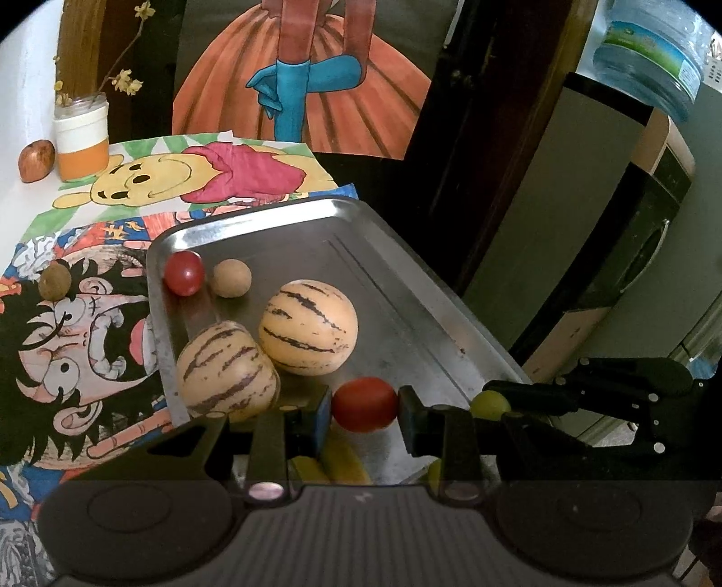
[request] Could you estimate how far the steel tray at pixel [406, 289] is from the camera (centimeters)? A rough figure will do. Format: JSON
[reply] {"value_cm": 26}
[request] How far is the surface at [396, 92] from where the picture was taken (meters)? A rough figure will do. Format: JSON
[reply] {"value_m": 0.68}
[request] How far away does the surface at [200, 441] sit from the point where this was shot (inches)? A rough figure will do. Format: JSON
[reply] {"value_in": 3}
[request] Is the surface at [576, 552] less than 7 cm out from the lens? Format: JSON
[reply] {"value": true}
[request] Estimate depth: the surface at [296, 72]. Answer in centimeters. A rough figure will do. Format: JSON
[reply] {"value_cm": 57}
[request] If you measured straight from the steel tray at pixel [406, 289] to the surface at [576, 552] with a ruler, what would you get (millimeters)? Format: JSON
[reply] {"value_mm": 230}
